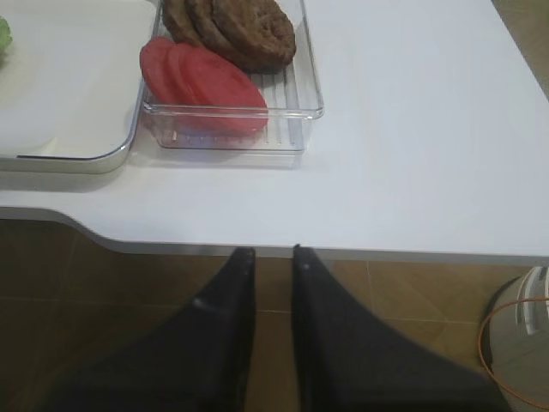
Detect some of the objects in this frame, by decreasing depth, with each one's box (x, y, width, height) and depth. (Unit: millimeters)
1. clear plastic container: [144, 0, 179, 154], 394 mm
2. brown meat patty: [212, 0, 84, 71], 383 mm
3. white tray: [0, 0, 156, 173], 365 mm
4. brown meat patty: [186, 0, 76, 72], 362 mm
5. green lettuce: [0, 16, 13, 38], 361 mm
6. brown meat patty: [162, 0, 41, 46], 358 mm
7. red tomato slice: [182, 48, 86, 86], 332 mm
8. red tomato slice: [140, 37, 38, 68], 314 mm

